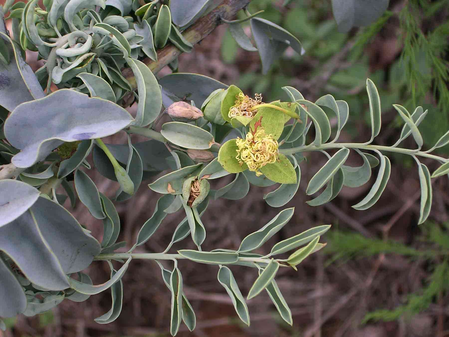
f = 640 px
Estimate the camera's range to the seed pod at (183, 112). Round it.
32 centimeters
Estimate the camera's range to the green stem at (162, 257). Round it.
32 centimeters
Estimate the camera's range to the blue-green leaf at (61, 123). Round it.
29 centimeters
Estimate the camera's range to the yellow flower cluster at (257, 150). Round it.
30 centimeters
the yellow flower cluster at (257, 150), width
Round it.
2 centimeters
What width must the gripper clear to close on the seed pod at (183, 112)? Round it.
1 centimeter
